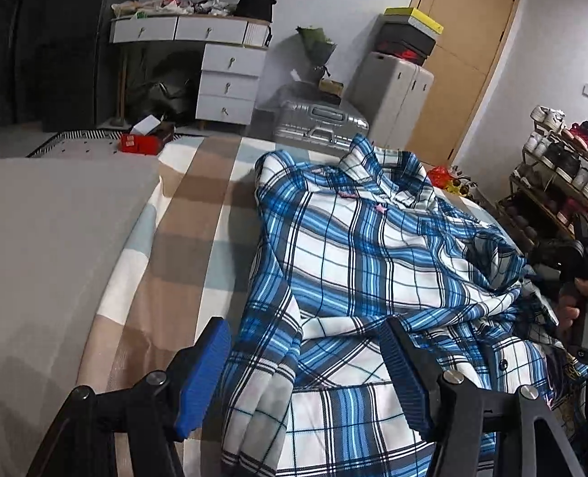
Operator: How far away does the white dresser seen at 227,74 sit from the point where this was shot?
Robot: approximately 127 cm
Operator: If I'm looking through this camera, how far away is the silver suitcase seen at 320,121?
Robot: approximately 127 cm
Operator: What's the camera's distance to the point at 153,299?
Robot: approximately 17 cm
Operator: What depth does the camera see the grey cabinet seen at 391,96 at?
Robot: approximately 132 cm
